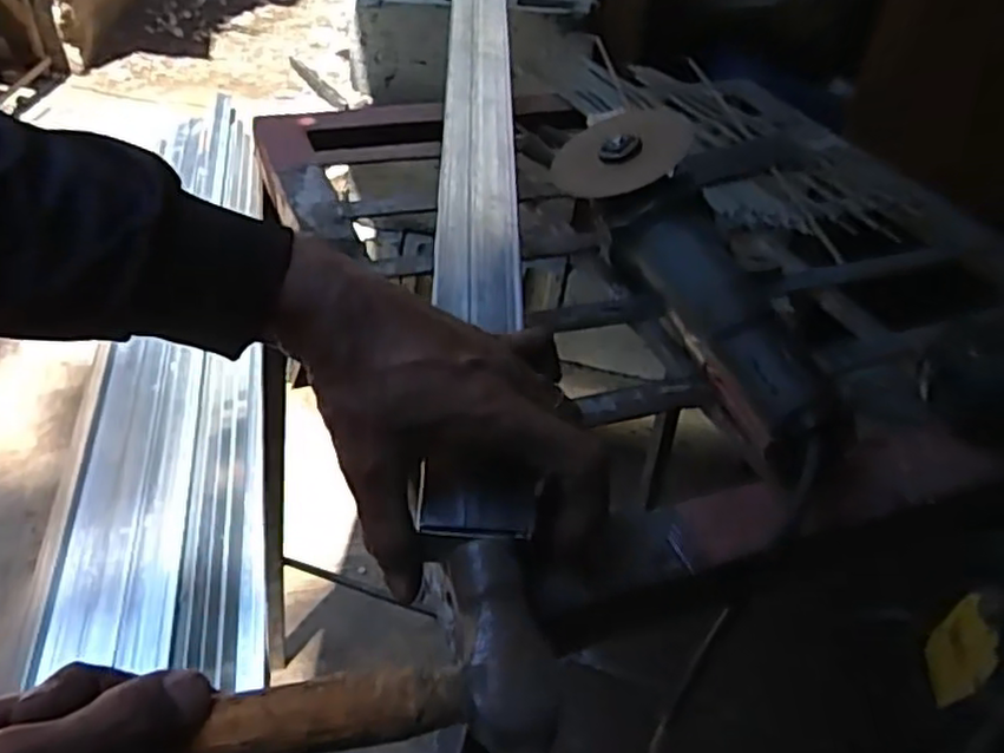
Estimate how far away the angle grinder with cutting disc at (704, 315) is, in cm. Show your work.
Endpoints: (582, 131), (816, 444)
Real size ≈ 23.3 cm
Size in the image = √((816 − 582)² + (444 − 131)²) = 391 px
Focal length ≈ 800 px
Depth = focal length × real size ÷ size in the image = 800 × 23.3 ÷ 391 = 47.7 cm
